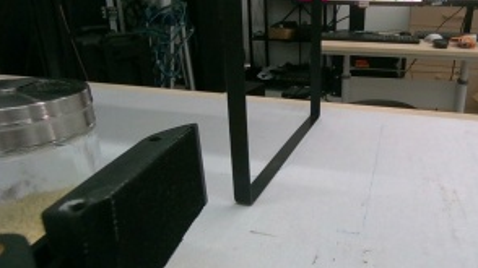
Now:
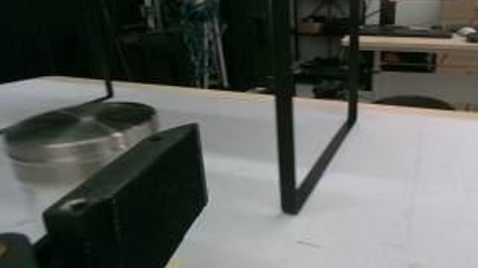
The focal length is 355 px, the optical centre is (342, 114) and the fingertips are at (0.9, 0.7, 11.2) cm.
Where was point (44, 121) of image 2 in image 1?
out of view
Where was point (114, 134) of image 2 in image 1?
[37, 103]
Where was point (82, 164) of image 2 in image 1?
out of view
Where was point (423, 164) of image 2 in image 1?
[383, 157]
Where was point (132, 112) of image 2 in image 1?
[61, 86]
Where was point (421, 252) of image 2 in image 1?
[375, 238]
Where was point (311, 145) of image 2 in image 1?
[271, 139]
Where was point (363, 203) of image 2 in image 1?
[320, 194]
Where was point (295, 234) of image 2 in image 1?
[247, 224]
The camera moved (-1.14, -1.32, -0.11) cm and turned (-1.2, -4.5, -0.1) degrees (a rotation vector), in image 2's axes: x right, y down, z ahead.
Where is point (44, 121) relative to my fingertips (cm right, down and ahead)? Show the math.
In image 1: out of view, so can't triangulate
Estimated depth ≈ 13.5 cm
Right of the camera ≈ -11.5 cm
Down from the camera ≈ 0.3 cm
From the fingertips = (right, down, depth) − fingertips = (-11.5, 0.3, 13.5) − (0.9, 0.7, 11.2) = (-12.4, -0.4, 2.3) cm
Between the fingers? no
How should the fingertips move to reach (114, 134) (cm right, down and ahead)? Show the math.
In image 1: (37, 103)
Lens distortion: small
Without the rotation = (37, 103) rotated by (1.2, 4.5, 0.1) degrees = (82, 96)
Parallax in y = 96 − 134 = -38 px
Pixels from centre = 96 − 114 = -18 px
Depth = (focal length × move down − pixels from centre × move ahead) ÷ parallax = (355 × (-1.32) − (-18) × (-0.11)) ÷ (-38) = (-468.6 − 1.98) ÷ (-38) = -470.58 ÷ (-38) = 12.4 cm
Right of the camera = (x − centre x) × depth ÷ focal length = (114 − 342) × 12.4 ÷ 355 = -8.0 cm
Down from the camera = (y − centre y) × depth ÷ focal length = (134 − 114) × 12.4 ÷ 355 = 0.7 cm
From the fingertips = (right, down, depth) − fingertips = (-8.0, 0.7, 12.4) − (0.9, 0.7, 11.2) = (-8.9, 0.0, 1.2) cm
Between the fingers? no
